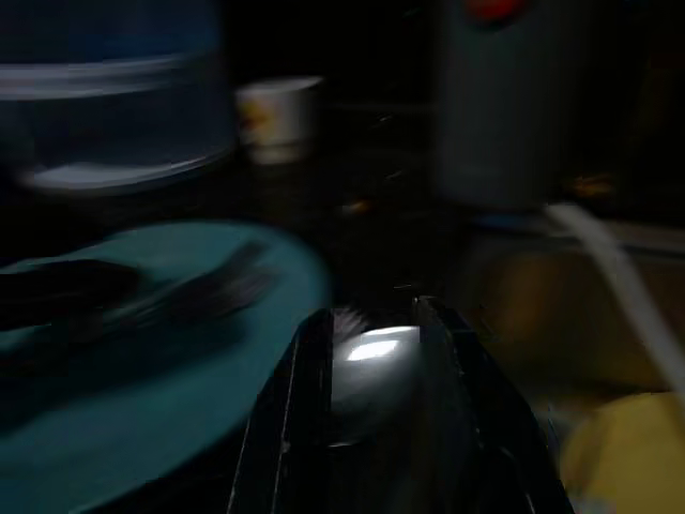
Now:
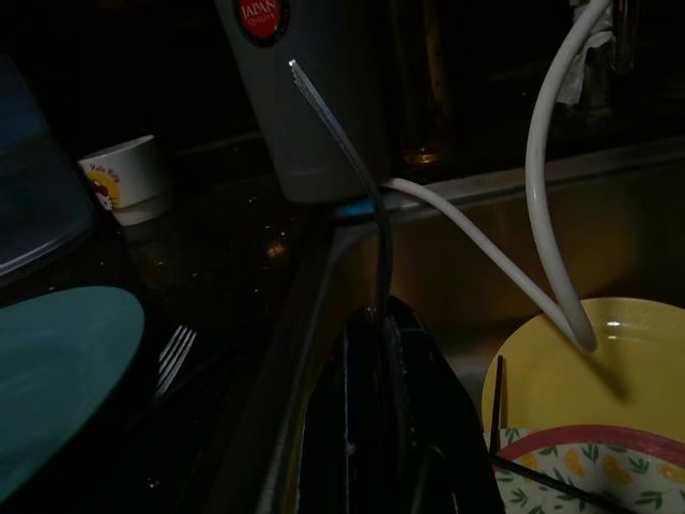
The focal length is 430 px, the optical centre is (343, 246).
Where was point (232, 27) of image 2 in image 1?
[451, 1]
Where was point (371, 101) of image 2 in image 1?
[567, 117]
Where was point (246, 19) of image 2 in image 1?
[471, 0]
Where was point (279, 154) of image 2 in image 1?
[446, 144]
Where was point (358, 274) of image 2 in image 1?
[487, 290]
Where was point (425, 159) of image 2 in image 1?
[591, 188]
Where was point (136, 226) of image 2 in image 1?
[271, 167]
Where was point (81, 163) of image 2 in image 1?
[240, 93]
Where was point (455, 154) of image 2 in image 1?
[627, 195]
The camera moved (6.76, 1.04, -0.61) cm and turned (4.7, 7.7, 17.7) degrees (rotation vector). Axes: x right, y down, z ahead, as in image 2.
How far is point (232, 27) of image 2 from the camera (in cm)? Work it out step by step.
In image 1: (451, 1)
Lens distortion: small
Without the rotation = (451, 1) rotated by (-4.7, -7.7, -17.7) degrees = (320, 37)
Parallax in x = 320 − 232 = 88 px
Pixels from centre = 320 − 343 = -23 px
Depth = (focal length × move right − pixels from centre × move ahead) / parallax = (430 × 6.76 − (-23) × (-0.61)) / 88 = (2906.8 − 14.03) / 88 = 2892.77 / 88 = 32.9 cm
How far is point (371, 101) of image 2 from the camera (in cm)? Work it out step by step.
In image 1: (567, 117)
Lens distortion: small
Without the rotation = (567, 117) rotated by (-4.7, -7.7, -17.7) degrees = (454, 111)
Parallax in x = 454 − 371 = 83 px
Pixels from centre = 454 − 343 = 111 px
Depth = (focal length × move right − pixels from centre × move ahead) / parallax = (430 × 6.76 − 111 × (-0.61)) / 83 = (2906.8 − (-67.71)) / 83 = 2974.51 / 83 = 35.8 cm
